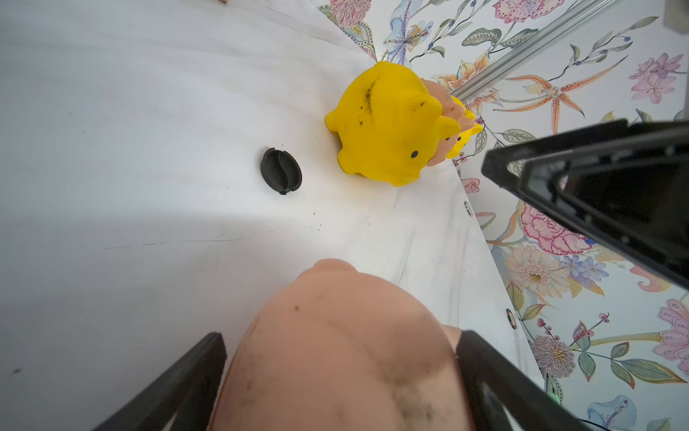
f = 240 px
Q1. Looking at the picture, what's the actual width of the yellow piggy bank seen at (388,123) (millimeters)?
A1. About 105 mm

